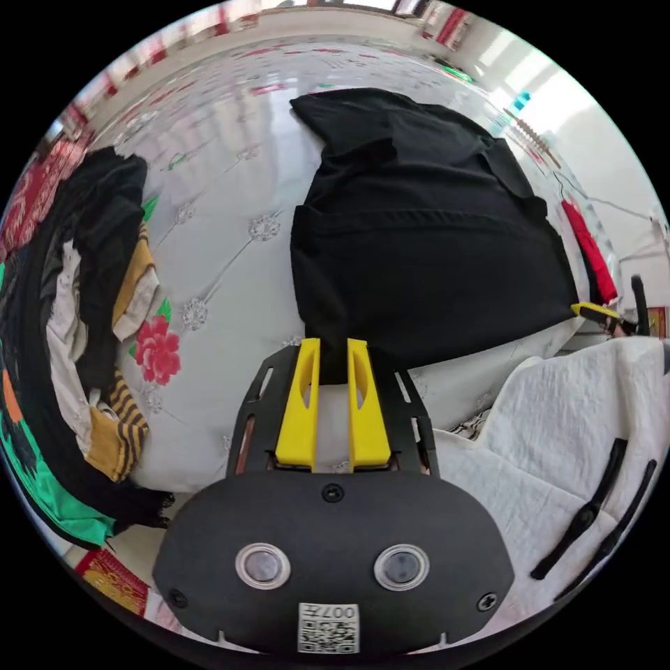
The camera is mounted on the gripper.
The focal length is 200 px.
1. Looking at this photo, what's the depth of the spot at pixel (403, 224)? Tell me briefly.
Approximately 17.5 centimeters.
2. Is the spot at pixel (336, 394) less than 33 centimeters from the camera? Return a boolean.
True
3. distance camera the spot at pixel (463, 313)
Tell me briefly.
Looks like 17.9 centimeters.
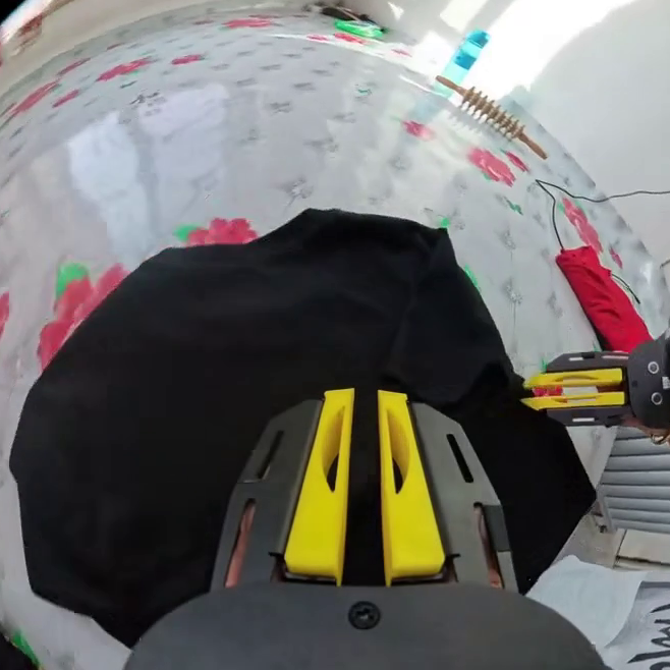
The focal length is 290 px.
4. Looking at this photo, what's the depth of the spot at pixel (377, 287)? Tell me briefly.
Approximately 28.5 centimeters.
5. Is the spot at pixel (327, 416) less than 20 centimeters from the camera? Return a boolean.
True
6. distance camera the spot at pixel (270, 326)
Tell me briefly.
Looks like 24.7 centimeters.
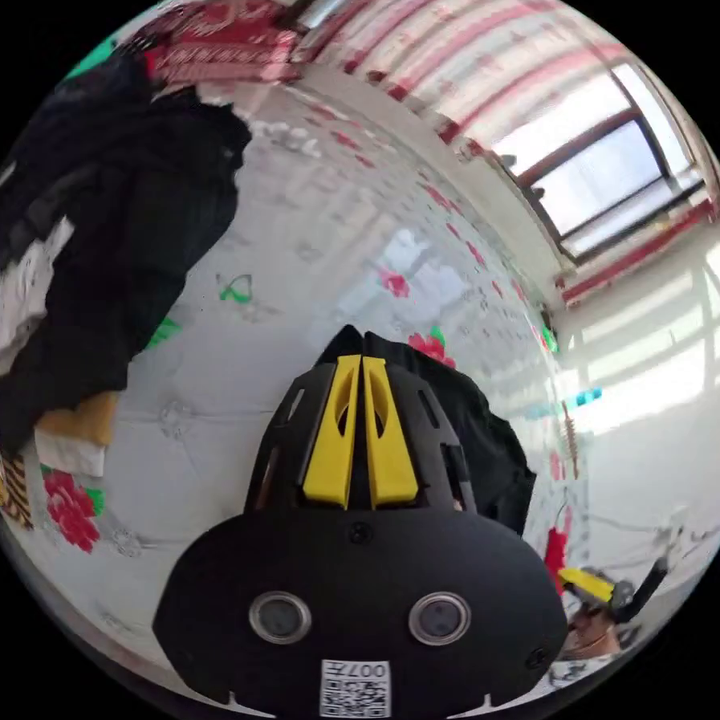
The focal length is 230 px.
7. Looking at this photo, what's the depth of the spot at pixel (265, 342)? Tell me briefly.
Approximately 21.8 centimeters.
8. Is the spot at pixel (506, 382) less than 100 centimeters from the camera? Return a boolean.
True
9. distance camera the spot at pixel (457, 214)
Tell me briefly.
Looks like 90.0 centimeters.
